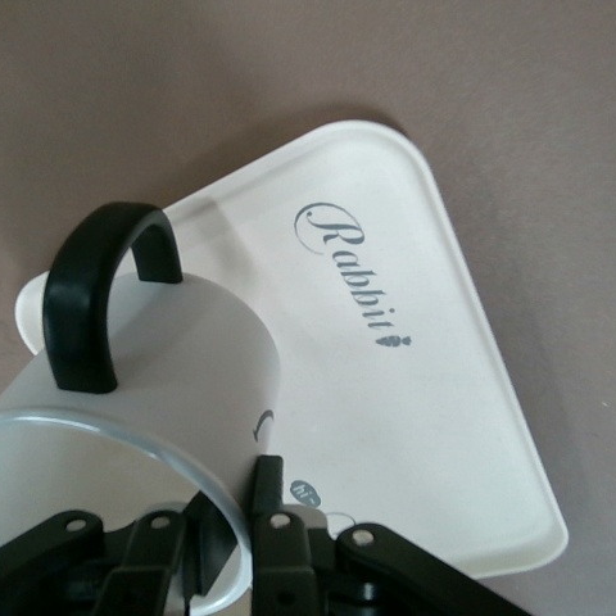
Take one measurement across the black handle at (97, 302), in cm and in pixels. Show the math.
True size ≈ 5.3 cm
Endpoints: (52, 375), (156, 208)
Apparent size = √((156 − 52)² + (375 − 208)²) = 197 px
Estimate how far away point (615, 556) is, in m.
0.32
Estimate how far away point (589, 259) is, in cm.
21.9
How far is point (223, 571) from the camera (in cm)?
14.6
